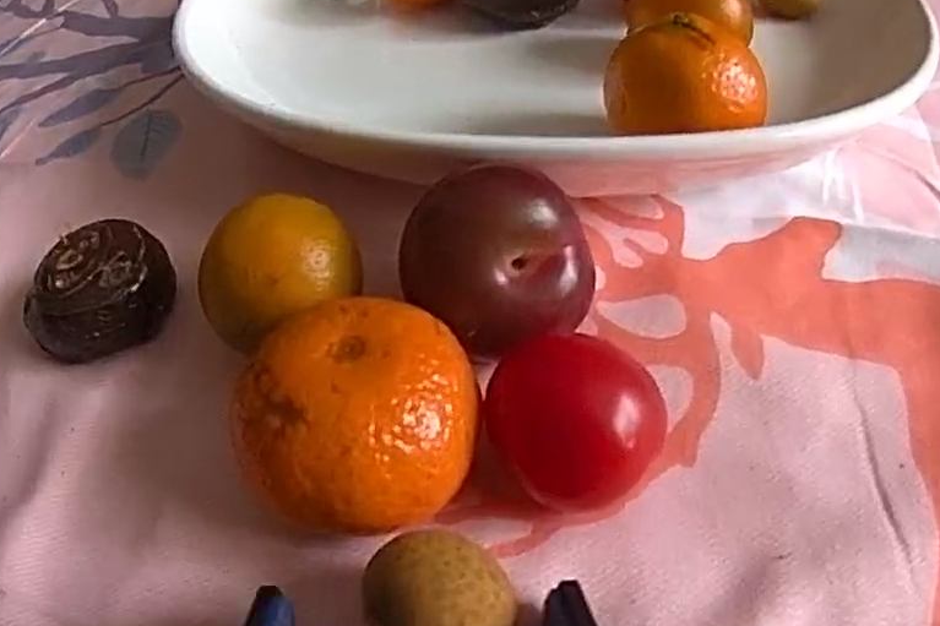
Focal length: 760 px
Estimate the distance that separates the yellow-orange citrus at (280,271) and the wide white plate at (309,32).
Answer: It's about 15.1 cm.
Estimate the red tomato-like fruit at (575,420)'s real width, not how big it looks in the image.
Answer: 3.2 cm wide.
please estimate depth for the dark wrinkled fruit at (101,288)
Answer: About 16.6 cm from the camera.
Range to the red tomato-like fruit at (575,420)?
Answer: It's 12.2 cm away.
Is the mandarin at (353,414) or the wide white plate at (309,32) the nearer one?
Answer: Going with the mandarin.
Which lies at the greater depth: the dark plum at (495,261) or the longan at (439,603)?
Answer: The dark plum.
